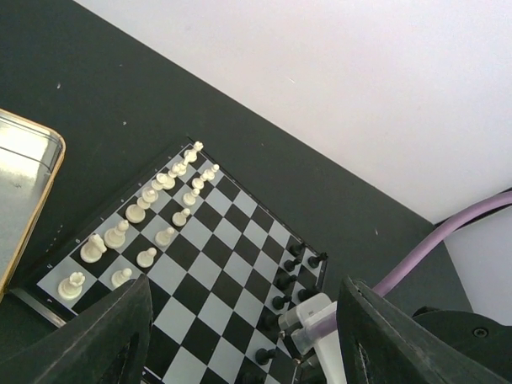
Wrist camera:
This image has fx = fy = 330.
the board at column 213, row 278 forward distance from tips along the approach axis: 20.6 cm.
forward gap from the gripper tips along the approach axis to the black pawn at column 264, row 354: 15.4 cm.
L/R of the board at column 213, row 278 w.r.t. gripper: Left.
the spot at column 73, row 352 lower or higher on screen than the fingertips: Lower.
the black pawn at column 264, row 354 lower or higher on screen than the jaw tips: Lower.
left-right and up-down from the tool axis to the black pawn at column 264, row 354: 1.7 cm right and 23.0 cm down.
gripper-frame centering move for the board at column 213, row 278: 3.7 cm left and 17.5 cm down.
